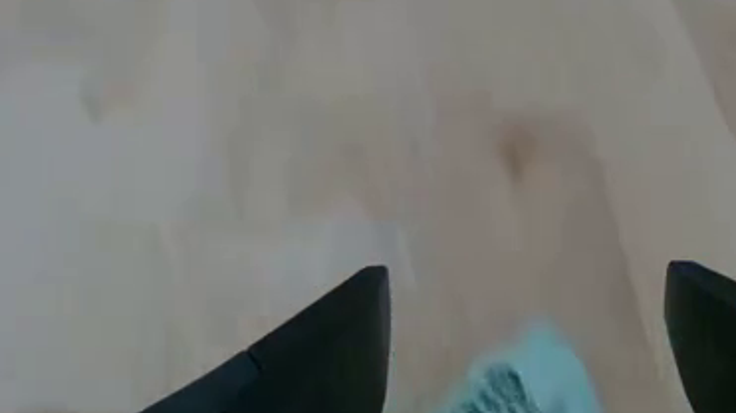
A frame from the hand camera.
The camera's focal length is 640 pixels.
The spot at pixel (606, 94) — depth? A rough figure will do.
0.19 m
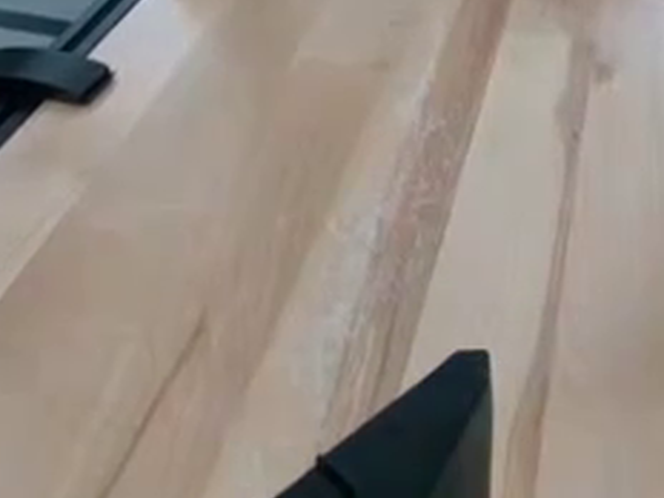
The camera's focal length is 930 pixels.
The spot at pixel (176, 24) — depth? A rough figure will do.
0.47 m
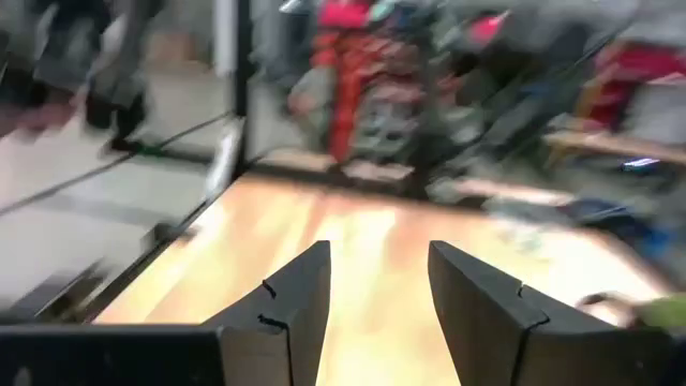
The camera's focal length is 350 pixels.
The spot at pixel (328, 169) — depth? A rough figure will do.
0.73 m
